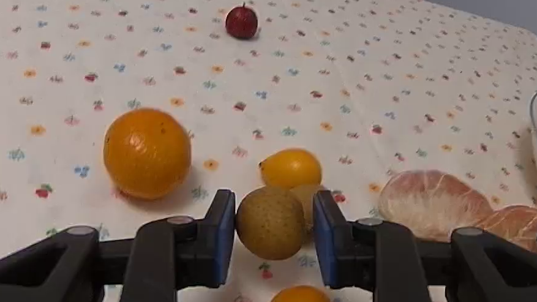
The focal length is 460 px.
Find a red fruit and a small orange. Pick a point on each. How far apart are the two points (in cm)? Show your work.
Red fruit: pixel (242, 19), depth ≈ 32.3 cm
Small orange: pixel (146, 147), depth ≈ 17.5 cm
Gap in the image plane ≈ 7.9 cm
Depth gap = 32.3 − 17.5 = 14.8 cm
Distance = √(gap in the image plane² + depth gap²) = √(7.9² + 14.8²) = 16.8 cm
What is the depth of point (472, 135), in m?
0.31
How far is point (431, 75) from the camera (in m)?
0.37
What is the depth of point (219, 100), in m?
0.26
